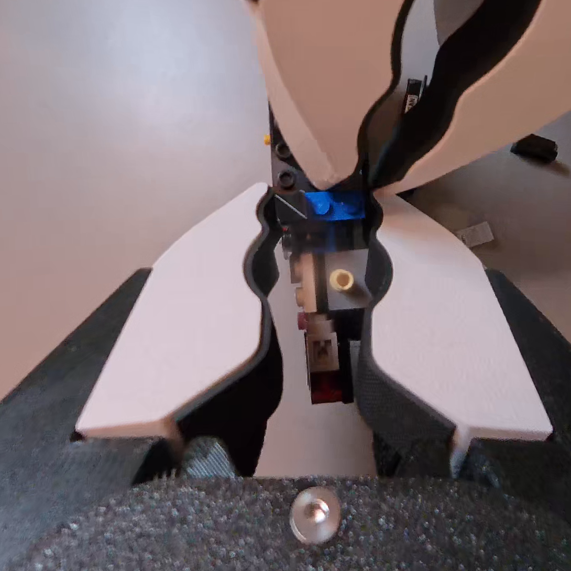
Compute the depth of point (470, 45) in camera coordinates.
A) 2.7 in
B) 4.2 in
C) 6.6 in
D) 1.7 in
A) 2.7 in
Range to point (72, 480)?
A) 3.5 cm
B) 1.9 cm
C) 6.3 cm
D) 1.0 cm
C) 6.3 cm
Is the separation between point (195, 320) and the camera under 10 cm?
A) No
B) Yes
B) Yes
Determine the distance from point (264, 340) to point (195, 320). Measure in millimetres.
14 mm.
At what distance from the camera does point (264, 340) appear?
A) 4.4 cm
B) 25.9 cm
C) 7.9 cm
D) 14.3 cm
C) 7.9 cm
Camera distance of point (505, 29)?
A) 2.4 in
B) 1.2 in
A) 2.4 in
